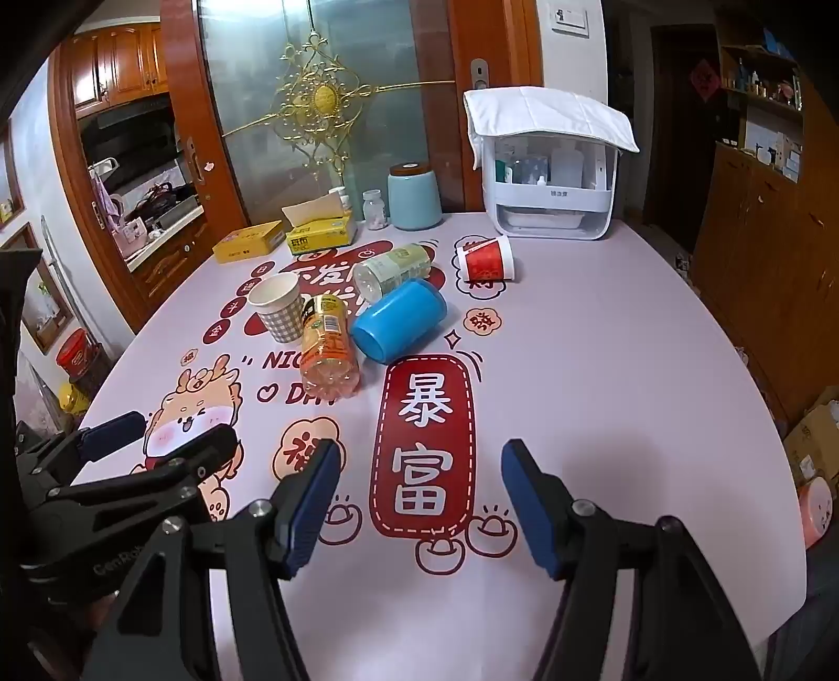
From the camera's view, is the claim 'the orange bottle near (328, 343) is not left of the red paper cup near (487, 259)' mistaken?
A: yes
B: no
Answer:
A
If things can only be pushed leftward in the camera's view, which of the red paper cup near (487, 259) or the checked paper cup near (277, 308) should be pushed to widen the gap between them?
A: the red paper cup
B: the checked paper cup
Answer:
B
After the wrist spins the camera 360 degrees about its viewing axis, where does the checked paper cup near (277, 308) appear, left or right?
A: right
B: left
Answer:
B
